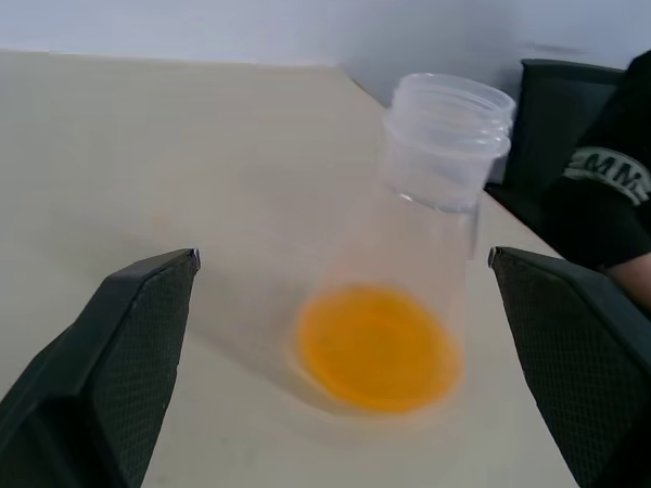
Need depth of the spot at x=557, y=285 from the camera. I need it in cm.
7.4 centimetres.
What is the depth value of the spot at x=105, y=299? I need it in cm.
6.8 centimetres.
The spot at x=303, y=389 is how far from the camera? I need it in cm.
23.4 centimetres.
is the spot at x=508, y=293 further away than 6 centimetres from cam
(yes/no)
Yes.
